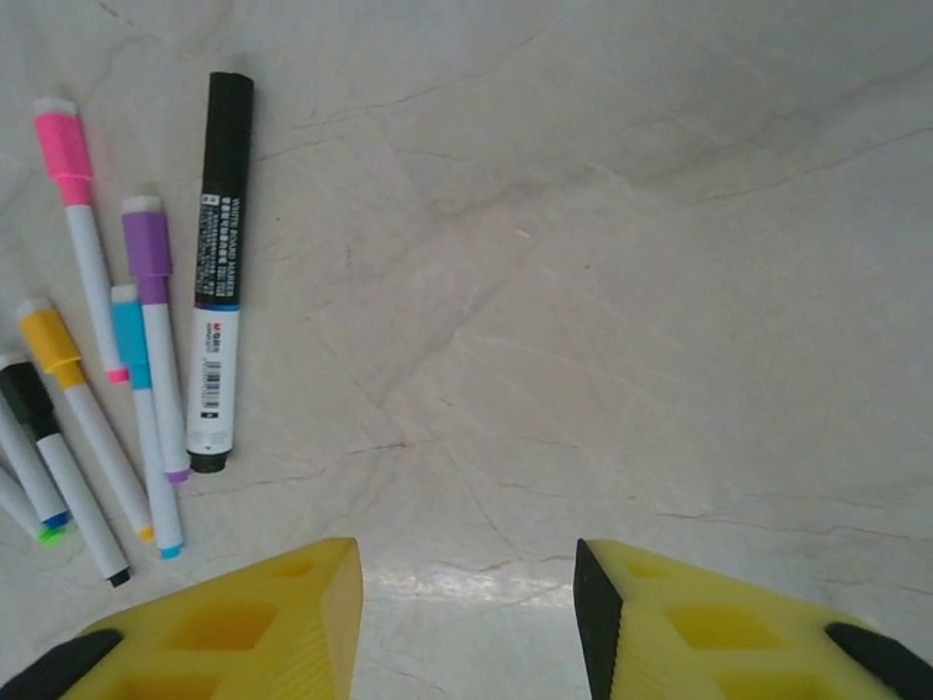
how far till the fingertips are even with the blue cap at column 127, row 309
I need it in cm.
about 13.9 cm
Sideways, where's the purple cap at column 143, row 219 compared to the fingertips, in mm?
left by 122 mm
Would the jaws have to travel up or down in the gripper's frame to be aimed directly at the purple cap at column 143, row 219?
up
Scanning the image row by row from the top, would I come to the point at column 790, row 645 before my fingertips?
no
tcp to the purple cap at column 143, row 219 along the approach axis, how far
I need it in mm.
about 147 mm
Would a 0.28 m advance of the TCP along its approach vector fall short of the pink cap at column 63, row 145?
no
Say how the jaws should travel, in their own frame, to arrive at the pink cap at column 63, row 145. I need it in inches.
left by 6.2 in, up by 1.9 in, forward by 6.5 in
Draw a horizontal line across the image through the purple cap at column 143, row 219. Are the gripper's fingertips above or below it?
below
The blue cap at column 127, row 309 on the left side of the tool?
yes
